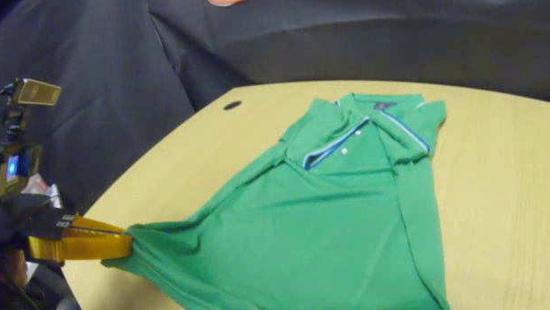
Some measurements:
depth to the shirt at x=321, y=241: 11.1 inches
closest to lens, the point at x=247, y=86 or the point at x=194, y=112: the point at x=247, y=86
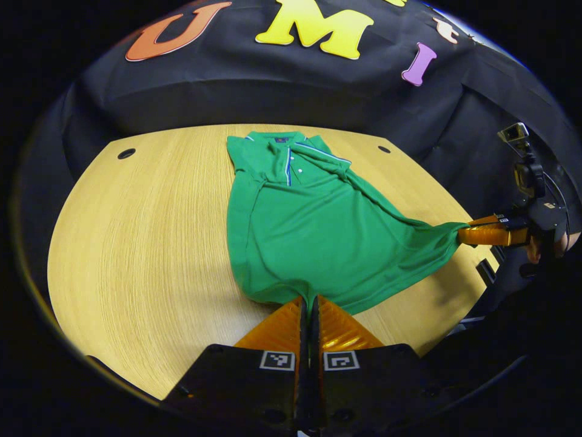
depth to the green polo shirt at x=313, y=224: 11.1 inches
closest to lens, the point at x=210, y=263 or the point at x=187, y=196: the point at x=210, y=263
